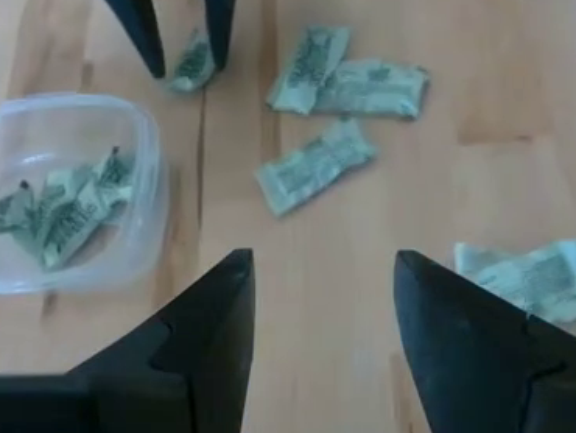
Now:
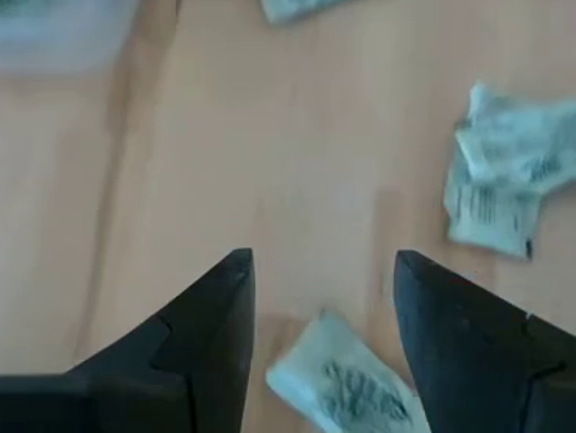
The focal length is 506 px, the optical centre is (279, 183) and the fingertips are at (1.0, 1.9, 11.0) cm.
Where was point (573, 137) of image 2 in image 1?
[550, 280]
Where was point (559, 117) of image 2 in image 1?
[533, 264]
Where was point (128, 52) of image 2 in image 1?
[166, 255]
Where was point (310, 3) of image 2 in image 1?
[306, 193]
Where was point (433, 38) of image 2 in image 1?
[413, 204]
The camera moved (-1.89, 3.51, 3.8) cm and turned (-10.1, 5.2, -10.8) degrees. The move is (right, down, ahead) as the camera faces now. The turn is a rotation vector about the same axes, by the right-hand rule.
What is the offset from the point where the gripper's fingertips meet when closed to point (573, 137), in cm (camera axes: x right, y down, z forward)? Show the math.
In image 1: (550, 280)
Lens distortion: small
Without the rotation = (550, 280) rotated by (10.1, -5.2, 10.8) degrees = (475, 229)
Shift in x = 475 − 573 = -98 px
Pixels from centre = 475 − 279 = 196 px
Depth = (focal length × move right − pixels from centre × move ahead) ÷ shift = (506 × (-1.89) − 196 × 3.8) ÷ (-98) = (-956.34 − 744.8) ÷ (-98) = -1701.14 ÷ (-98) = 17.4 cm
Right of the camera ≈ 10.3 cm
Down from the camera ≈ -1.6 cm
From the fingertips = (right, down, depth) − fingertips = (10.3, -1.6, 17.4) − (1.0, 1.9, 11.0) = (9.3, -3.5, 6.4) cm
If I closed now, would that point be between the fingertips? no
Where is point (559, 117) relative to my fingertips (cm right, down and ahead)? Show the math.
In image 1: (533, 264)
Lens distortion: small
Without the rotation = (533, 264) rotated by (10.1, -5.2, 10.8) degrees = (464, 212)
Shift in x = 464 − 559 = -95 px
Pixels from centre = 464 − 279 = 185 px
Depth = (focal length × move right − pixels from centre × move ahead) ÷ shift = (506 × (-1.89) − 185 × 3.8) ÷ (-95) = (-956.34 − 703) ÷ (-95) = -1659.34 ÷ (-95) = 17.5 cm
Right of the camera = (x − centre x) × depth ÷ focal length = (559 − 279) × 17.5 ÷ 506 = 9.7 cm
Down from the camera = (y − centre y) × depth ÷ focal length = (117 − 183) × 17.5 ÷ 506 = -2.3 cm
From the fingertips = (right, down, depth) − fingertips = (9.7, -2.3, 17.5) − (1.0, 1.9, 11.0) = (8.7, -4.2, 6.5) cm
If I closed now, would that point be between the fingertips? no
